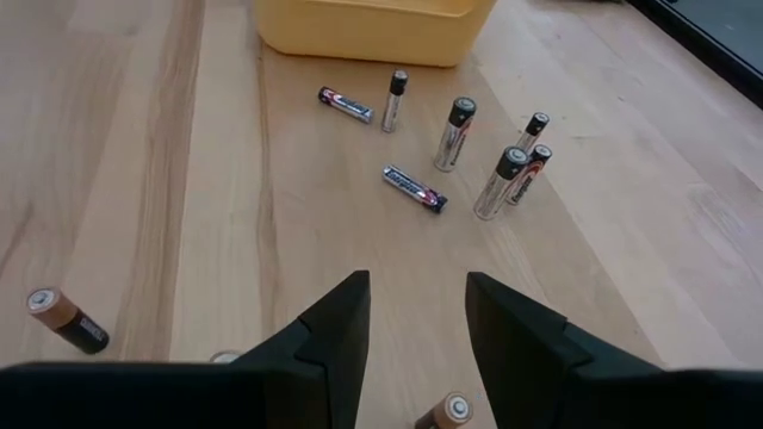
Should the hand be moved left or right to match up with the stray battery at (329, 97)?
left
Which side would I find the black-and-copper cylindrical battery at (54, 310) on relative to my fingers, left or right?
left
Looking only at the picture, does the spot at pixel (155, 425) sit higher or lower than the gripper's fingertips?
lower
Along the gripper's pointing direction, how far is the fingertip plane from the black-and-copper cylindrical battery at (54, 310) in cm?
approx. 1.3 cm
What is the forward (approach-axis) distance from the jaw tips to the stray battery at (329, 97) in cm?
approx. 19.0 cm
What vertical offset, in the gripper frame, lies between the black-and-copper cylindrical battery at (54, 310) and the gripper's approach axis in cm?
down: 1.9 cm
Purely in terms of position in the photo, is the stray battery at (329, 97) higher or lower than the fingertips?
higher
